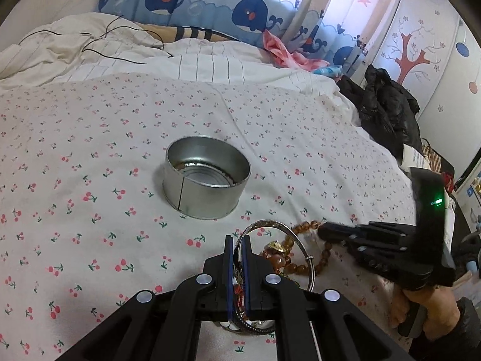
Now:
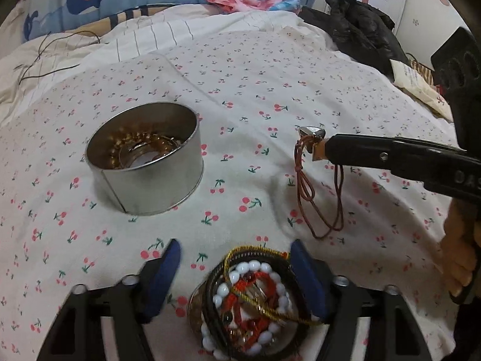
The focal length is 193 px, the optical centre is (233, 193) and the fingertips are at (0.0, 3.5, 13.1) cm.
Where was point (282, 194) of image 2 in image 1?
[285, 233]
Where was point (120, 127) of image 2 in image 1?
[189, 148]
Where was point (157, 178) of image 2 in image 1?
[210, 197]
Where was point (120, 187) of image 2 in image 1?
[185, 192]
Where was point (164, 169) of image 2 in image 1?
[218, 193]
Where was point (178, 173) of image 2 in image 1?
[225, 199]
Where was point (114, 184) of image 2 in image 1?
[186, 190]
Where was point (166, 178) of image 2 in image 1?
[217, 199]
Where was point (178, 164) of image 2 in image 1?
[228, 194]
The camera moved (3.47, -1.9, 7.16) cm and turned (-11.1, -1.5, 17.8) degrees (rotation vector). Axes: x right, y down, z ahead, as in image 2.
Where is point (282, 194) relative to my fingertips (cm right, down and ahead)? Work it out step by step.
In image 1: (285, 233)
Lens distortion: too large to triangulate
Estimated depth ≈ 15.7 cm
Right of the camera = (x - centre x) · depth / focal length = (282 - 233) · 15.7 / 193 = 4.0 cm
Down from the camera = (y - centre y) · depth / focal length = (194 - 193) · 15.7 / 193 = 0.1 cm
Offset = (right, down, depth) - fingertips = (4.0, 0.1, 15.7) - (0.0, 3.5, 13.1) = (4.0, -3.4, 2.6) cm
Would closing now pinch that exact spot? no
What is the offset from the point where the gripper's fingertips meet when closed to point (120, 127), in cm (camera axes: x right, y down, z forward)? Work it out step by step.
In image 1: (189, 148)
Lens distortion: too large to triangulate
Estimated depth ≈ 15.5 cm
Right of the camera ≈ -11.0 cm
Down from the camera ≈ -6.4 cm
Offset = (right, down, depth) - fingertips = (-11.0, -6.4, 15.5) - (0.0, 3.5, 13.1) = (-11.0, -9.9, 2.4) cm
Would closing now pinch that exact spot? no
